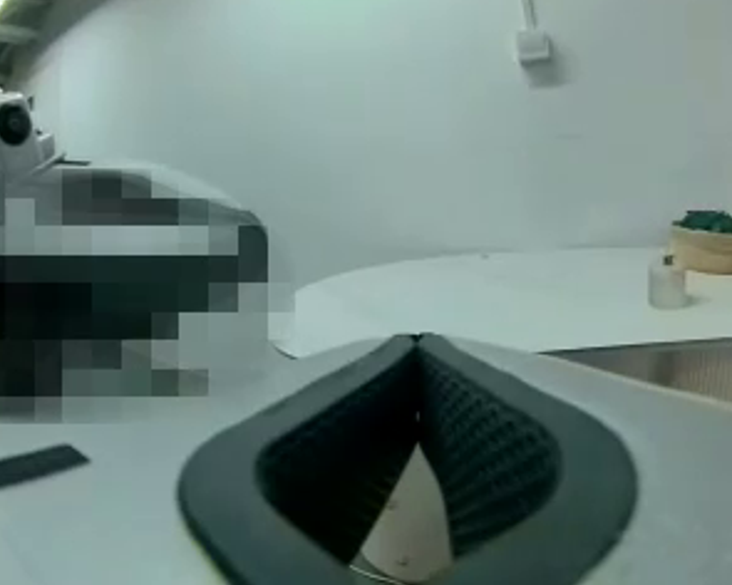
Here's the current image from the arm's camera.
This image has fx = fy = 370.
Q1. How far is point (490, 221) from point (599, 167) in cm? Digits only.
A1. 35.2

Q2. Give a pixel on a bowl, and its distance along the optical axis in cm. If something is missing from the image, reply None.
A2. (713, 244), 59.0 centimetres

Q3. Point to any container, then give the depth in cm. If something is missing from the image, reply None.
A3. (666, 281), 54.8 centimetres

